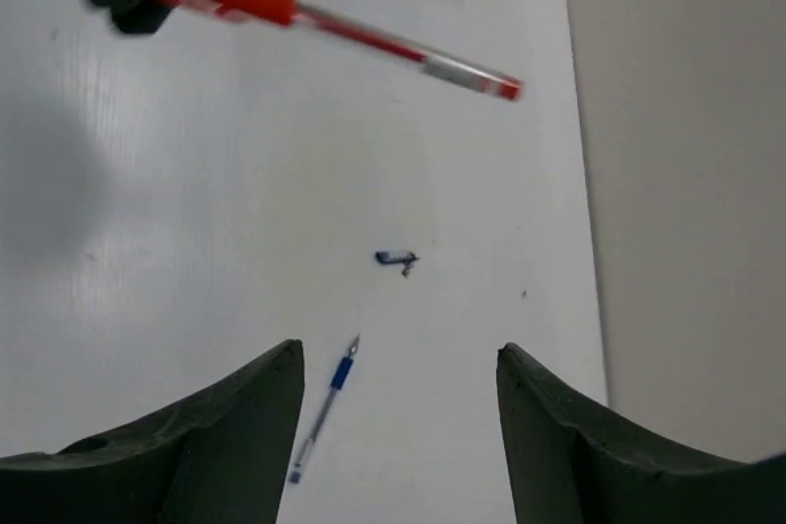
In the left-right direction, how far is the blue pen at pixel [342, 373] from the fingers, in millimetres? Roughly is fine. Number only. Count right as positive.
=> -63
How much approach distance remains between the fingertips and the blue pen at pixel [342, 373], in millimetres? Roughly is fine. Number only.
=> 158
